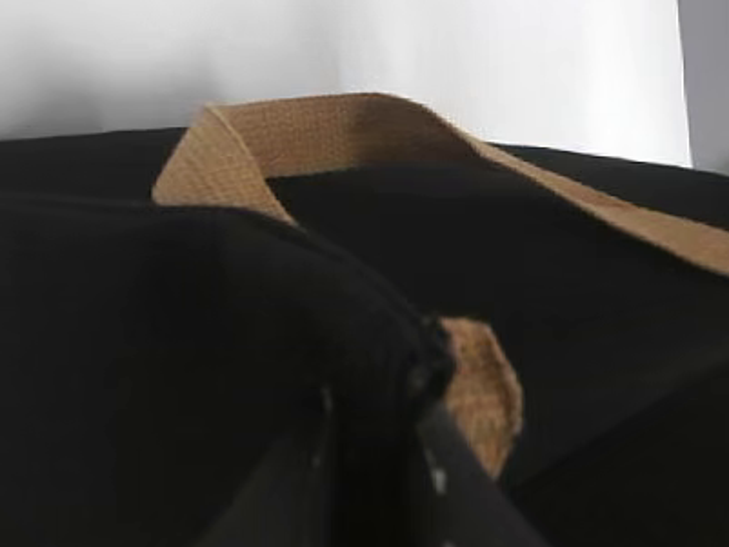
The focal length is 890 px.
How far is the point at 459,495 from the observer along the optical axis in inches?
3.38

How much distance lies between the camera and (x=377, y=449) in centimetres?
10.2

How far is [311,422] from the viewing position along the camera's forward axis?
107 millimetres

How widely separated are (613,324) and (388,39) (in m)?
0.22

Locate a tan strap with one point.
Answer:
(315,135)

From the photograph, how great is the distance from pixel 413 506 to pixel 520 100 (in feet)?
1.17

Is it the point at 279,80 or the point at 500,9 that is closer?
the point at 279,80

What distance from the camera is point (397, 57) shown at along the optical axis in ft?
1.17

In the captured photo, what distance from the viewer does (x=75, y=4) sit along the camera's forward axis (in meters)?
0.26

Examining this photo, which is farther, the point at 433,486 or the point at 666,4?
the point at 666,4

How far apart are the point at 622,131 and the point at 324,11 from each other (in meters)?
0.24

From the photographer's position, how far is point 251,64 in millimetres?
304

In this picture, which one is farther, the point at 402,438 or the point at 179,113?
the point at 179,113

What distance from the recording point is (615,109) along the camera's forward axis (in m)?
0.49

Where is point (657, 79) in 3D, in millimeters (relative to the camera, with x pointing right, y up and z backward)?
(171, 114, -520)

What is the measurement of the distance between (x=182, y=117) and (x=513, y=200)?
142mm

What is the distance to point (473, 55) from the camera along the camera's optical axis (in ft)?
1.29

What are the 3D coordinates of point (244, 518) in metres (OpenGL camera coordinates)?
(-0.011, -0.023, -0.086)
